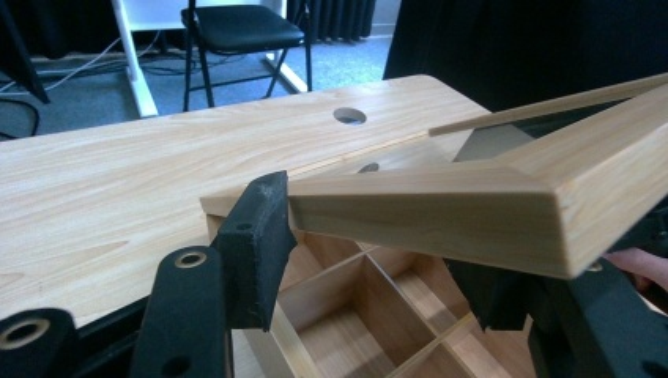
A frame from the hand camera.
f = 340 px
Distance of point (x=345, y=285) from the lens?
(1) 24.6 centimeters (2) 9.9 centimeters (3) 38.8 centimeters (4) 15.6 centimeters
1
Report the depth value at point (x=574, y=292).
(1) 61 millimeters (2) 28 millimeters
1
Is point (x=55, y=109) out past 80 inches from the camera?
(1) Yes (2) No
2
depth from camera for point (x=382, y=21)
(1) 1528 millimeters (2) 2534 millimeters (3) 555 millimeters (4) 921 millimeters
2
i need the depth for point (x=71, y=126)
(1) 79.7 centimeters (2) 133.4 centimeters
2
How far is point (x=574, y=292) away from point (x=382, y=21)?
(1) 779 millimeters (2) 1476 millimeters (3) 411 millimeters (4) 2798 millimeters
4
